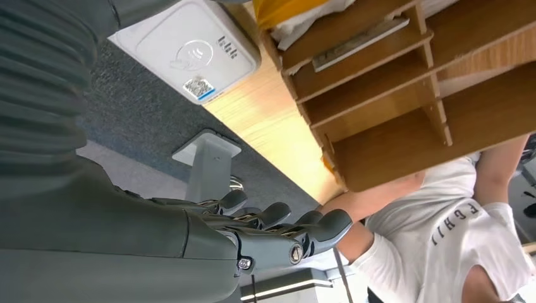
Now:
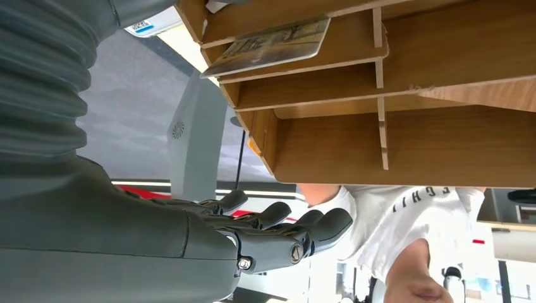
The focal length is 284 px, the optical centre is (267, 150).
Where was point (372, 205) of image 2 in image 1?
[411, 243]
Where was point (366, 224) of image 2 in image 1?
[414, 265]
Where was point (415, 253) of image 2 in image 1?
[478, 283]
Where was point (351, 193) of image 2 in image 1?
[386, 237]
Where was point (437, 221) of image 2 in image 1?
[481, 242]
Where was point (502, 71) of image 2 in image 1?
[519, 24]
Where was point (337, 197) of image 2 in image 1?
[376, 243]
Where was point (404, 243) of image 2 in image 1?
[461, 275]
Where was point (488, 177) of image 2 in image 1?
out of view
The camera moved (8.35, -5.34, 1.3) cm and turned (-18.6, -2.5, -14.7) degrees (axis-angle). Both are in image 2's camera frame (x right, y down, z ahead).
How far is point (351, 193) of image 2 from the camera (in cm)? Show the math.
Match in image 1: (386, 237)
Lens distortion: small
With the camera's turn undone = (386, 237) rotated by (18.6, 2.5, 14.7) degrees = (380, 171)
Disparity in x = 380 − 351 = 29 px
Pixels from centre = 380 − 267 = 113 px
Depth = (focal length × move right − pixels from centre × move ahead) ÷ disparity = (284 × 8.35 − 113 × 1.3) ÷ 29 = (2371.4 − 146.9) ÷ 29 = 2224.5 ÷ 29 = 76.7 cm
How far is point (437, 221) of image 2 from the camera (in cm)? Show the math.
Match in image 1: (481, 242)
Lens distortion: small
With the camera's turn undone = (481, 242) rotated by (18.6, 2.5, 14.7) degrees = (465, 199)
Disparity in x = 465 − 437 = 28 px
Pixels from centre = 465 − 267 = 198 px
Depth = (focal length × move right − pixels from centre × move ahead) ÷ disparity = (284 × 8.35 − 198 × 1.3) ÷ 28 = (2371.4 − 257.4) ÷ 28 = 2114 ÷ 28 = 75.5 cm
